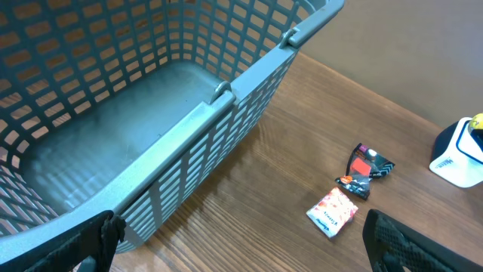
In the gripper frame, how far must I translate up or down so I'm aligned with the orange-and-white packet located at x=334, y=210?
In the gripper frame, the vertical correction needed to align with the orange-and-white packet located at x=334, y=210 is 0.215 m down.
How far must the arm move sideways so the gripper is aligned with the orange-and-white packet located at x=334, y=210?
Roughly 0.154 m right for the orange-and-white packet located at x=334, y=210.
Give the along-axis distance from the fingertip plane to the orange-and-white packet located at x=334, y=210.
Around 0.239 m to go.
